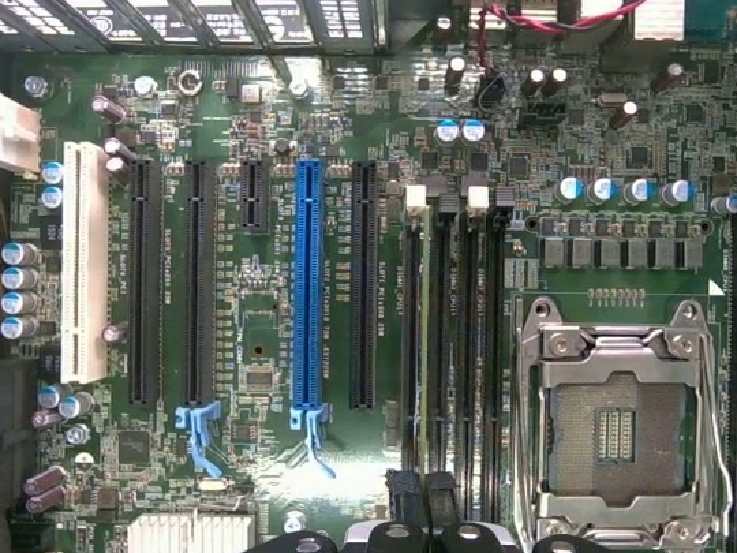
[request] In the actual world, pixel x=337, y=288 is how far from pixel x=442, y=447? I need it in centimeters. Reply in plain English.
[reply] The straight-line distance between pixel x=337, y=288 and pixel x=442, y=447 is 7.2 centimeters.
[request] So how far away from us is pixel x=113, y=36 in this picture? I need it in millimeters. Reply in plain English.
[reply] Pixel x=113, y=36 lies at roughly 201 millimeters from the camera.
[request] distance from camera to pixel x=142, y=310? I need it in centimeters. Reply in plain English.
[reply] Along the camera's viewing axis, pixel x=142, y=310 is 20.4 centimeters out.
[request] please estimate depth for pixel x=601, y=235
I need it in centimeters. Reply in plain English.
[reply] From the lens, pixel x=601, y=235 is about 20.0 centimeters away.
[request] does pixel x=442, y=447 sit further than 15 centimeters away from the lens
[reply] Yep.
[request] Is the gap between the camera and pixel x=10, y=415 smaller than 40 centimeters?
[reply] Yep.
